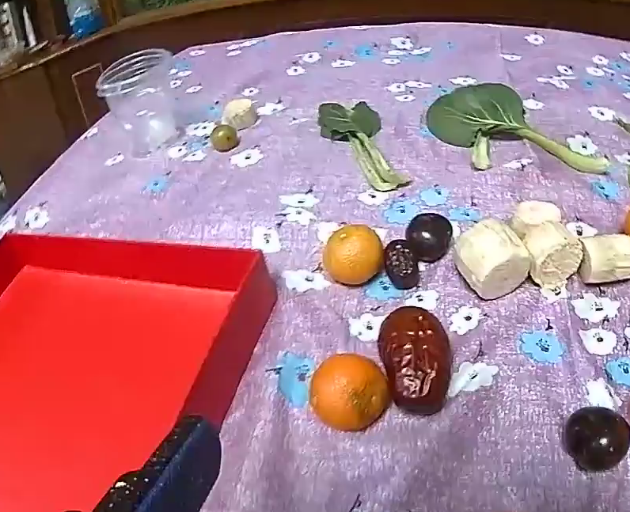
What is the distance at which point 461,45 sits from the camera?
22.39 inches

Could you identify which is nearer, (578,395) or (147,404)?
(578,395)

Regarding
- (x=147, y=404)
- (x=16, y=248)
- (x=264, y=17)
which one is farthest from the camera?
(x=264, y=17)

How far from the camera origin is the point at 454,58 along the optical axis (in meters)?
0.537

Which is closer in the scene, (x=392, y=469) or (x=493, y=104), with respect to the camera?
(x=392, y=469)

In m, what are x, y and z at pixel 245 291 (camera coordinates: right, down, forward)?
(-0.034, 0.017, 0.234)

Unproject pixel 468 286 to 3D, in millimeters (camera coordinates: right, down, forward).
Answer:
(82, 16, 253)

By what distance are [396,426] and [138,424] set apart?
0.125 m

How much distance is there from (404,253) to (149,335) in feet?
0.491

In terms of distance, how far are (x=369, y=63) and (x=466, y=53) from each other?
0.407ft

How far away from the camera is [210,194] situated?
0.364 metres

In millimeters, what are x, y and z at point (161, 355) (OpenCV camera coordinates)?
(-84, 52, 250)

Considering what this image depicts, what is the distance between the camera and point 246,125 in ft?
1.482

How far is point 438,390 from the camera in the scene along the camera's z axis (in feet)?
0.628

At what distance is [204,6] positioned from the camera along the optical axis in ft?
4.016

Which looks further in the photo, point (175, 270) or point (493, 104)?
point (493, 104)

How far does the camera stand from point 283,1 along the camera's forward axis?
1195 millimetres

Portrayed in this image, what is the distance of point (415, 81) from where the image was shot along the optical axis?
48.8 centimetres

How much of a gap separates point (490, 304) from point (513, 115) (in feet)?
0.662

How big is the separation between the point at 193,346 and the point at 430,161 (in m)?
0.218

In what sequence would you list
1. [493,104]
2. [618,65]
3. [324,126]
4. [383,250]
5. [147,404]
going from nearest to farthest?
[147,404]
[383,250]
[493,104]
[324,126]
[618,65]

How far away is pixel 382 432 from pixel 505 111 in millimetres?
294

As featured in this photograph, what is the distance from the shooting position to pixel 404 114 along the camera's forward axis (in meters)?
0.427
